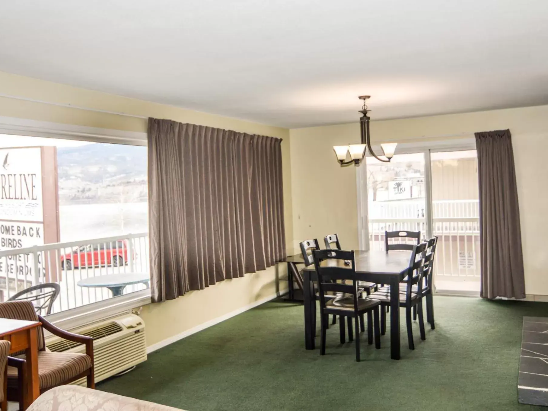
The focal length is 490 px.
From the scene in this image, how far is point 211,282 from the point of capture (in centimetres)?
527

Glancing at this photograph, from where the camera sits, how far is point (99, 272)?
5.13m

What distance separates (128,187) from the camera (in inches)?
201

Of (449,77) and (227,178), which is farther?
(227,178)

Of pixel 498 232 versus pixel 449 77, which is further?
pixel 498 232

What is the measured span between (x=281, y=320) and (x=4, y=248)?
9.48 feet

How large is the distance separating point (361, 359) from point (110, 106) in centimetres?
305

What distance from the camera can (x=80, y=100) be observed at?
3.94 meters

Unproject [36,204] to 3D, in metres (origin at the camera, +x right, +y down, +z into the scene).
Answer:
(-2.11, -0.01, 4.31)

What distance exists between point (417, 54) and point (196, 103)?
90.7 inches

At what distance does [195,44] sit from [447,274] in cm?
497

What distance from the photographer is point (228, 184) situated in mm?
5645

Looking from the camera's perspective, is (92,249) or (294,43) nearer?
(294,43)

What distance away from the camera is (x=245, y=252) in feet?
19.4

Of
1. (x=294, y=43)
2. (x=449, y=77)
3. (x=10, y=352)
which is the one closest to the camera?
(x=10, y=352)

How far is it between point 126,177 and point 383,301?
9.36 feet

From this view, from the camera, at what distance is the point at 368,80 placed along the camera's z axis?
404cm

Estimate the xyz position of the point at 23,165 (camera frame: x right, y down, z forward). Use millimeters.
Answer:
(-2186, -347, 4226)

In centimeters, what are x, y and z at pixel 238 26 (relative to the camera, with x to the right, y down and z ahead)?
(-19, -95, 260)

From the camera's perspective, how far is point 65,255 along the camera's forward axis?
15.4ft

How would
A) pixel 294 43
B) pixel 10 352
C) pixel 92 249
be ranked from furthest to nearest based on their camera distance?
pixel 92 249 > pixel 294 43 > pixel 10 352

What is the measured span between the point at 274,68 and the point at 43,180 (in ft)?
7.80

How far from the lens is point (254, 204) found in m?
6.11
